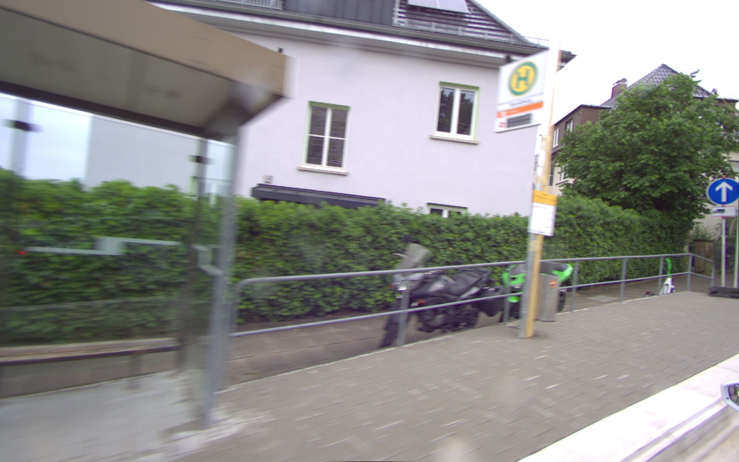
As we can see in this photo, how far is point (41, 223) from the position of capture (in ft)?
14.8

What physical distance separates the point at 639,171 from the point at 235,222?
15.4 m

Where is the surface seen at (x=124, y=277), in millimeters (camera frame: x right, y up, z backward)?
(-3304, -564, -5057)

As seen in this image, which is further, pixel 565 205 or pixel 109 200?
pixel 565 205

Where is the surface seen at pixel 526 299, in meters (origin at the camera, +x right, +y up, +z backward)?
(1.91, -0.78, -4.69)

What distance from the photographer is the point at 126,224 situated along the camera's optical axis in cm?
503

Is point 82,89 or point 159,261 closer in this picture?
point 82,89

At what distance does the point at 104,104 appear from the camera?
3203mm

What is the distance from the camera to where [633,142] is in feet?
47.0

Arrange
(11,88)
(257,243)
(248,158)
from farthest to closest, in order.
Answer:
(248,158)
(257,243)
(11,88)

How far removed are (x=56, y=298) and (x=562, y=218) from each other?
1020cm

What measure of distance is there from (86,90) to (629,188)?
16.8 metres

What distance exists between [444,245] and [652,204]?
11877 millimetres

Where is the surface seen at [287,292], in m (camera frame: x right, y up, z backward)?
(-1.40, -0.93, -6.24)

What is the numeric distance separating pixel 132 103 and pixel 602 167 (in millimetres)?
16344

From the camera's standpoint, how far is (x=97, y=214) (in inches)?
190

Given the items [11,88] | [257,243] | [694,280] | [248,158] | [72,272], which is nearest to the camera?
[11,88]

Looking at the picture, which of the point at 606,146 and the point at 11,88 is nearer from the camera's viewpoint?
the point at 11,88

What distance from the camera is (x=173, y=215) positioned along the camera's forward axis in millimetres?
5316

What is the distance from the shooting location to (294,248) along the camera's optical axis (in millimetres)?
6253

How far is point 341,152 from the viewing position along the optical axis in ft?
38.4

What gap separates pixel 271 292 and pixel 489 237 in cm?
487

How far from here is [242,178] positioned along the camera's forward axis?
366 inches
